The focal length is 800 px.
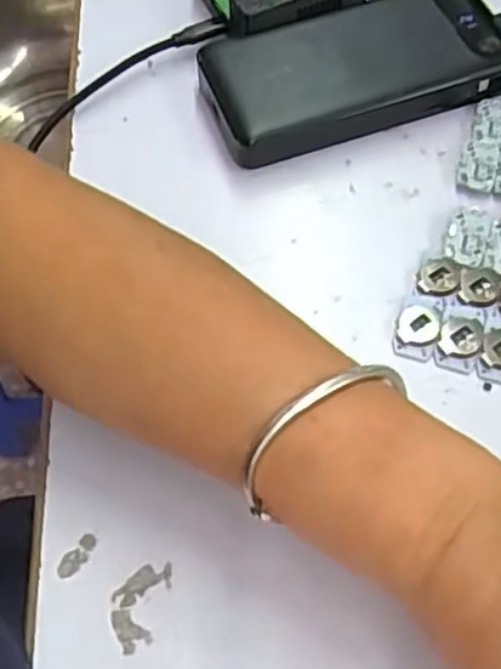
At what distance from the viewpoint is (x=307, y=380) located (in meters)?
0.259

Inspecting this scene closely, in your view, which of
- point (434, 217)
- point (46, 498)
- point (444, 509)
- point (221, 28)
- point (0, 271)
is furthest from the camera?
point (221, 28)

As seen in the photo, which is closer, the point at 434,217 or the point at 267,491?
the point at 267,491

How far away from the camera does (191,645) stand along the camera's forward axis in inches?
11.65

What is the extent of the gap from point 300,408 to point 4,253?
11.0 cm

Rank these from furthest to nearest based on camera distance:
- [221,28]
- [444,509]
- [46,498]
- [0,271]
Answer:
[221,28] > [46,498] > [0,271] > [444,509]

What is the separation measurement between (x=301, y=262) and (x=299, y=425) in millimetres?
133

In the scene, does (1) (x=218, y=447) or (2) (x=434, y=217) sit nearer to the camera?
(1) (x=218, y=447)

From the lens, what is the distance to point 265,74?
386 mm

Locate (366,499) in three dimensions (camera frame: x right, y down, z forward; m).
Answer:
(0.035, 0.050, 0.247)

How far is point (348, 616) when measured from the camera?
0.968ft

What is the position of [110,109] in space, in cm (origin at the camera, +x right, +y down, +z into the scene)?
(-7.4, -11.9, 41.6)

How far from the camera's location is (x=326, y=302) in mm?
358

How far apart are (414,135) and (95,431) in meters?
0.218

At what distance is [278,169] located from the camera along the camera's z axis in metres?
0.396

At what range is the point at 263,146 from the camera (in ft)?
1.255

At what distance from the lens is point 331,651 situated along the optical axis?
0.291 metres

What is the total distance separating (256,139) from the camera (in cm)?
37.7

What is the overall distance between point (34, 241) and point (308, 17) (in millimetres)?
233

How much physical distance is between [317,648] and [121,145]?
25.8 centimetres

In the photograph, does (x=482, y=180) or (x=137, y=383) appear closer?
(x=137, y=383)

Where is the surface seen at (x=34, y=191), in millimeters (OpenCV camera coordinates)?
(-73, -48, 267)
